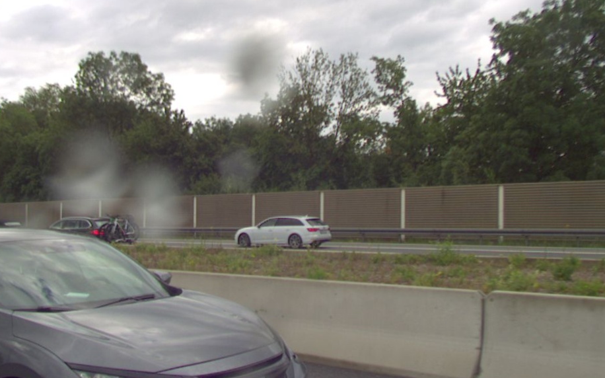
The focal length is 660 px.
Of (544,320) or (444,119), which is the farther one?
(444,119)

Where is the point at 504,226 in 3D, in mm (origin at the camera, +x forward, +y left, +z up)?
(33366, -9502, -1791)

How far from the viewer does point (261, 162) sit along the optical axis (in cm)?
4798

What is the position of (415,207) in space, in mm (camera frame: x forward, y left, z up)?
(35763, -5761, -964)

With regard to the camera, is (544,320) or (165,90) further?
(165,90)

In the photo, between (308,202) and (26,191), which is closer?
(308,202)

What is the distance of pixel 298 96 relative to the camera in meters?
49.5

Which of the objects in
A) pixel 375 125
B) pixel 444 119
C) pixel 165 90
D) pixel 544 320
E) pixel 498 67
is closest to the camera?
pixel 544 320

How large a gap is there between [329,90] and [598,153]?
18.8m

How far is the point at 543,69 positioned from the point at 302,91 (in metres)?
15.2

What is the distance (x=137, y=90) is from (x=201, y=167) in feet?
36.3

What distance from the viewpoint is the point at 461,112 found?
4342 centimetres

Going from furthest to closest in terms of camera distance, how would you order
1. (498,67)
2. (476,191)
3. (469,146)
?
(498,67), (469,146), (476,191)

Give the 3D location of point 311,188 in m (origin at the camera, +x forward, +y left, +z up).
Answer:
(45.02, -0.47, 0.03)

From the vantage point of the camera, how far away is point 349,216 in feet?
124

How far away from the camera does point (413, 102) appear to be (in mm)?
41675

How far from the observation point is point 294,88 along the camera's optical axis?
49615 millimetres

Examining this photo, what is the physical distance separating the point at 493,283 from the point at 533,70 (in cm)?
3084

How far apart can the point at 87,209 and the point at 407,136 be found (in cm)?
2482

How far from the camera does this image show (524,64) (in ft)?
120

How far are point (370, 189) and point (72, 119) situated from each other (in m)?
28.8

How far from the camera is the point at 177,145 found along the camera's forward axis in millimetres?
51099

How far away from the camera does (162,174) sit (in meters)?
51.2
